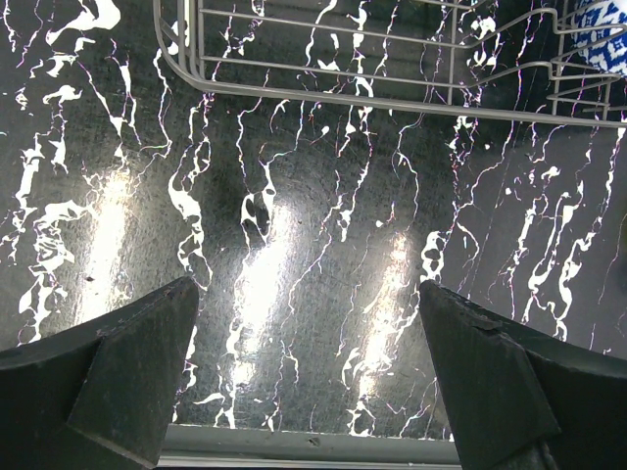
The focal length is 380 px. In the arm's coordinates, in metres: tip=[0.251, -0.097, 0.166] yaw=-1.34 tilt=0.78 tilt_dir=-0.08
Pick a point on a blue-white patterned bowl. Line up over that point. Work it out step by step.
Blue-white patterned bowl: at (605, 56)
Going straight down, the gripper lands at: (253, 236)
Gap right in the picture ≈ 0.263 m
Gap up in the picture ≈ 0.144 m
Picture right, in the arm's axes = (cos(yaw), sin(yaw)) = (cos(-1.34), sin(-1.34)) = (0.229, -0.973)
Picture up, in the arm's axes = (-sin(yaw), cos(yaw)) = (0.973, 0.229)
Move = gap right · picture right + gap up · picture up = 0.263 · (0.229, -0.973) + 0.144 · (0.973, 0.229) = (0.200, -0.223) m
Target = tip + move = (0.251, -0.097) + (0.200, -0.223) = (0.451, -0.320) m
Distance to move = √(0.200² + (-0.223)²) = 0.300 m
Lined up before the move (within 0.02 m)? 0.300 ≥ 0.02, so no
